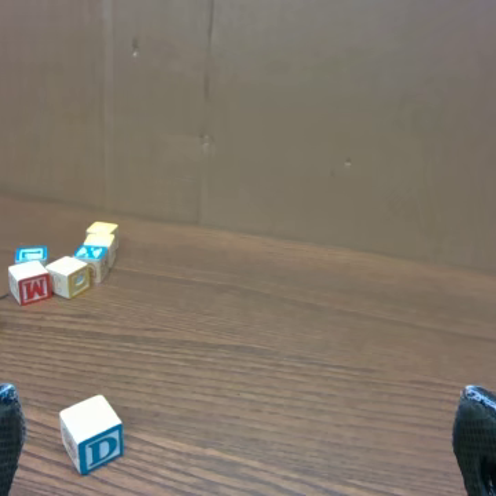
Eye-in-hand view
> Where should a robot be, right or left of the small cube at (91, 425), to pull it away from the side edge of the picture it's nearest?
right
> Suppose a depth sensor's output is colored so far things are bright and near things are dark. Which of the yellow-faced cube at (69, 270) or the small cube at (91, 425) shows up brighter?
the yellow-faced cube
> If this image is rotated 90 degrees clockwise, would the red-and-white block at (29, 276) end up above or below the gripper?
above
